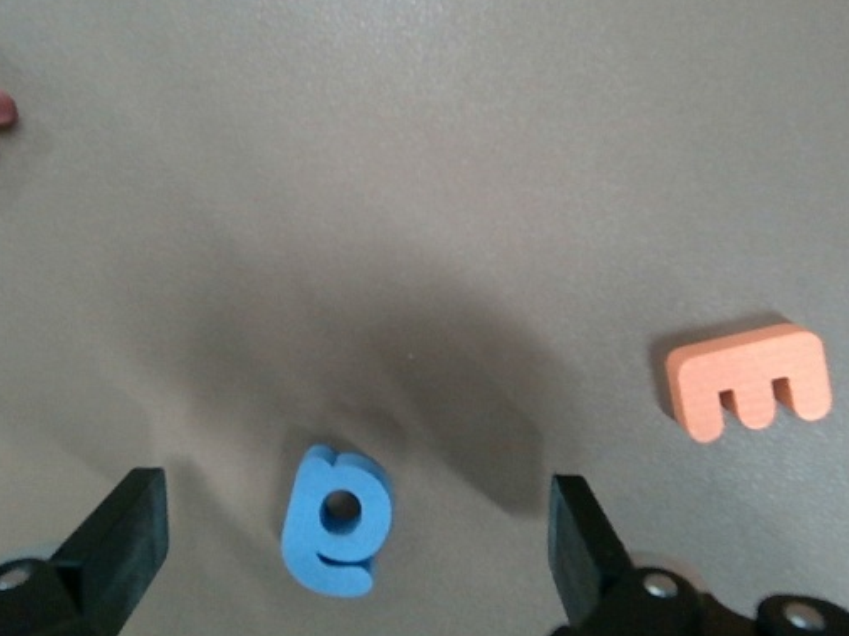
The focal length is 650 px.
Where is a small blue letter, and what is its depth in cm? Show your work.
Pixel: (330, 549)
Edges: (320, 593), (354, 454)
Span in the image = √((354 − 320)² + (593 − 454)²) = 143 px
Real span ≈ 3.5 cm
Depth = focal length × real span ÷ span in the image = 650 × 3.5 ÷ 143 = 15.9 cm
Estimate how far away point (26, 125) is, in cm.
14.9
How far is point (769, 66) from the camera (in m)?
0.139
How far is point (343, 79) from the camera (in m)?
0.144
